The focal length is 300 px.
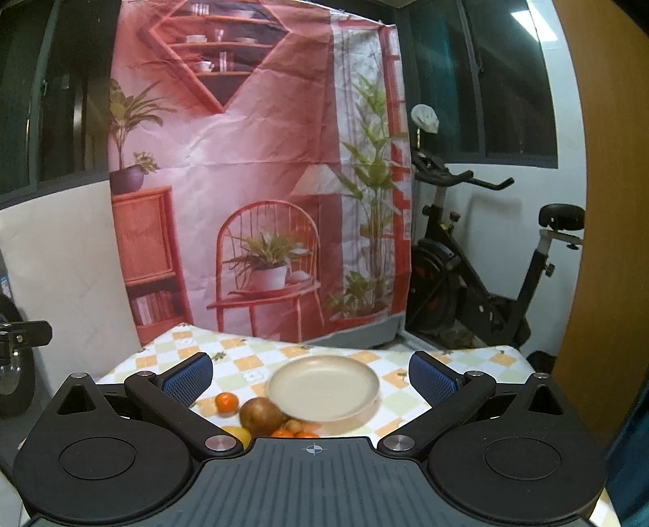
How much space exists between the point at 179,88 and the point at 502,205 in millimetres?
1519

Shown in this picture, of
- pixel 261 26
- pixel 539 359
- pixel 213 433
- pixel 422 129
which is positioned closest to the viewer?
pixel 213 433

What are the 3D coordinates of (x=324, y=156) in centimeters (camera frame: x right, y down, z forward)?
(5.8, -50.1, 112.2)

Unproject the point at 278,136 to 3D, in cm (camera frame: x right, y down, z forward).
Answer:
(-11.3, -54.0, 101.7)

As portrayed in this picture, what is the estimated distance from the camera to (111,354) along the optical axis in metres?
1.194

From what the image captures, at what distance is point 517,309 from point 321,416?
3.375 feet

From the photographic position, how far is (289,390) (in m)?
0.539

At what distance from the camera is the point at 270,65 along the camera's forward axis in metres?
0.912

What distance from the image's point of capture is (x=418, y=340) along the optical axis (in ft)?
4.985

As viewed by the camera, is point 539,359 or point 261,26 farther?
point 539,359

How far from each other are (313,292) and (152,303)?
2.107 ft

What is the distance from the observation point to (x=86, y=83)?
93.3 cm

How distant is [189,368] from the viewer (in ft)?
0.367

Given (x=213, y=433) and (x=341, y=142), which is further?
(x=341, y=142)

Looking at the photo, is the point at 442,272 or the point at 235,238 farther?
the point at 442,272

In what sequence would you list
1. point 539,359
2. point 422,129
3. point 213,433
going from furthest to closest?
point 422,129 > point 539,359 > point 213,433

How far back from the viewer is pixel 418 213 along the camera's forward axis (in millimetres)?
1472

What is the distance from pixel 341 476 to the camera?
0.049 meters

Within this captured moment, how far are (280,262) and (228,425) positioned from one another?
77.3cm

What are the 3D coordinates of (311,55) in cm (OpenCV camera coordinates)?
(0.7, -91.7, 96.3)

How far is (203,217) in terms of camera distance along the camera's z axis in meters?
0.976

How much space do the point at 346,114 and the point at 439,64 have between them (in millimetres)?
1188

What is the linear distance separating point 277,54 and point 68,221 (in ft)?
3.603
